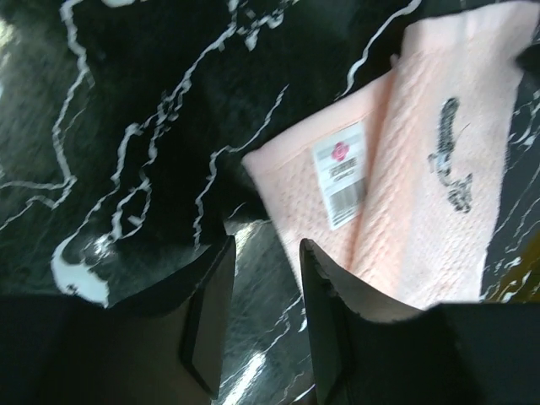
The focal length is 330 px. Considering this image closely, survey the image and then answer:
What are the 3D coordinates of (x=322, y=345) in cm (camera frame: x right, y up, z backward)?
(1.4, -3.7, -8.6)

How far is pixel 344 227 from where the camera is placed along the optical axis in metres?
0.180

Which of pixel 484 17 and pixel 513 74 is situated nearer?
pixel 484 17

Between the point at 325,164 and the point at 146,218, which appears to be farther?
the point at 325,164

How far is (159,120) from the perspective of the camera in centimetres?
12.1

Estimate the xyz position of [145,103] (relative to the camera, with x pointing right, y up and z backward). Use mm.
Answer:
(-45, 37, -117)

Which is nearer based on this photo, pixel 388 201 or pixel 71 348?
pixel 71 348

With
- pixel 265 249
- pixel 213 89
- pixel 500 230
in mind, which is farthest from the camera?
pixel 500 230

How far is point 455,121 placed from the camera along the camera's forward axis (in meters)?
0.183

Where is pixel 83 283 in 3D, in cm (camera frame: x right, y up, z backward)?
(-7.6, -3.2, -13.3)

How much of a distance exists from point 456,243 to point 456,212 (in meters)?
0.027

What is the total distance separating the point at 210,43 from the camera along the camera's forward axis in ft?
0.389

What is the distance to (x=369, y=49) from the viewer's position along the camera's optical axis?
14.7cm

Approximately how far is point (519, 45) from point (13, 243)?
10.45 inches

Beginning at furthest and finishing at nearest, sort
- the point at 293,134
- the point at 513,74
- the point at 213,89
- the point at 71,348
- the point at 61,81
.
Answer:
the point at 513,74 → the point at 293,134 → the point at 213,89 → the point at 61,81 → the point at 71,348

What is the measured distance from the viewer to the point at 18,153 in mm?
107

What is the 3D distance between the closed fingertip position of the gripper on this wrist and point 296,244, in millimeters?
27

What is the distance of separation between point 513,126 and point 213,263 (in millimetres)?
222

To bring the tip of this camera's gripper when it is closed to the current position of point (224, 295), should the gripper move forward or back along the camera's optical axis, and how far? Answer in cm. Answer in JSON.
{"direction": "back", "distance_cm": 2.6}

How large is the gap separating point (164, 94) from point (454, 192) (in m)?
0.184

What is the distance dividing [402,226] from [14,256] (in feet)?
0.601

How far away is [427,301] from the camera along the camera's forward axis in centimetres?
24.6

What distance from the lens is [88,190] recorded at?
0.120 metres

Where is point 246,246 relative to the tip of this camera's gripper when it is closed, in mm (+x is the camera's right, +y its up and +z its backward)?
(-10, -1, -12)

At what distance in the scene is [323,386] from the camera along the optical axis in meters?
0.085

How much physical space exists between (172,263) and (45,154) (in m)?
0.065

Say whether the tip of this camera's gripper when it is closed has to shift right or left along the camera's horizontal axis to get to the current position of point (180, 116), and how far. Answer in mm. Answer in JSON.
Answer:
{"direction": "left", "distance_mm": 32}
